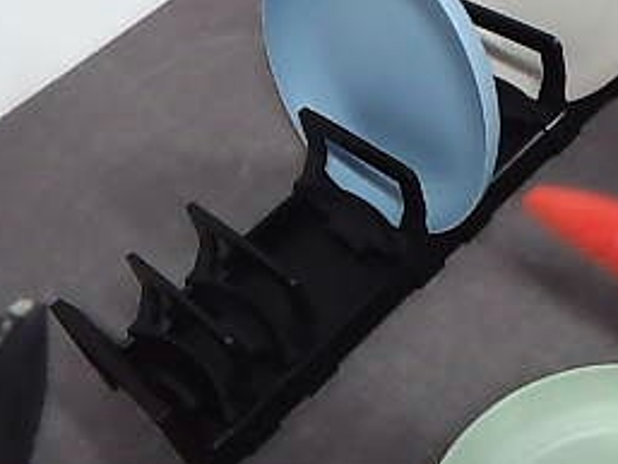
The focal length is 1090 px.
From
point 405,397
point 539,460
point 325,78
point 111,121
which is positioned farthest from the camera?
point 111,121

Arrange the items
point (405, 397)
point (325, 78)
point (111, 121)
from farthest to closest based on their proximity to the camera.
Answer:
point (111, 121)
point (325, 78)
point (405, 397)

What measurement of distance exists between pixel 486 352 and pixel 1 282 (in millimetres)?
353

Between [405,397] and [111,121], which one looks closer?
[405,397]

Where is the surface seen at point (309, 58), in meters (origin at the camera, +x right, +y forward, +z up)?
(0.000, 0.695, 0.111)

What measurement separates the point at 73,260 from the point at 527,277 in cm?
31.9

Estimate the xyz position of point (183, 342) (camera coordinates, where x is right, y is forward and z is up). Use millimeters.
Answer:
(-74, 661, -65)

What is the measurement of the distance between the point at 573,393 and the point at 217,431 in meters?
0.20

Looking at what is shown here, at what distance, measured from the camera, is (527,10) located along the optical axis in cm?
72.1

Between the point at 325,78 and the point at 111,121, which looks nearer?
the point at 325,78

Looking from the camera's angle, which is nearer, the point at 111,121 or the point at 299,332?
the point at 299,332

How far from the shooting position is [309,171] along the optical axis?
711mm

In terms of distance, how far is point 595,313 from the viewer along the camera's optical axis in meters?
0.63

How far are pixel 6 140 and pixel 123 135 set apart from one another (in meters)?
0.11

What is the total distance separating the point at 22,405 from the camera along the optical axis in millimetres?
124

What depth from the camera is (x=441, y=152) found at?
0.64m

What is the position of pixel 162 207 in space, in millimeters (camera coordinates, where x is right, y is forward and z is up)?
(-105, 785, 18)

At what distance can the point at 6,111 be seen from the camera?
912 millimetres

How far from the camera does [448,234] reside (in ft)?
2.19

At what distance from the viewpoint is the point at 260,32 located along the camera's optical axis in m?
0.89

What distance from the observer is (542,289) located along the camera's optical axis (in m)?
0.65

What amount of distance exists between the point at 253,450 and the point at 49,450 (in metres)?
0.13

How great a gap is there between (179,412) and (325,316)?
0.366ft
